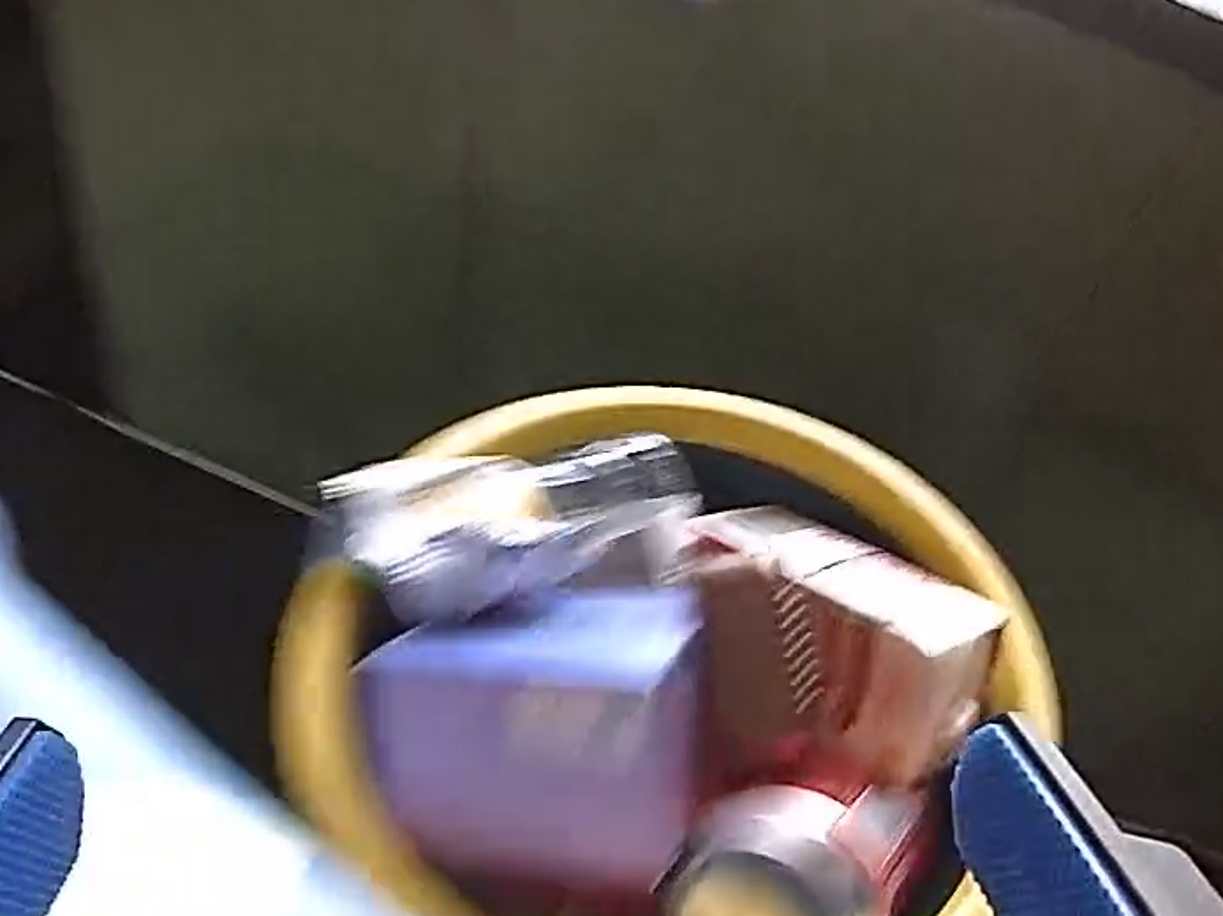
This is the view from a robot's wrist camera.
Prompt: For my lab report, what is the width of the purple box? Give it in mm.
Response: 90 mm

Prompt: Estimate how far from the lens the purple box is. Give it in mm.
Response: 273 mm

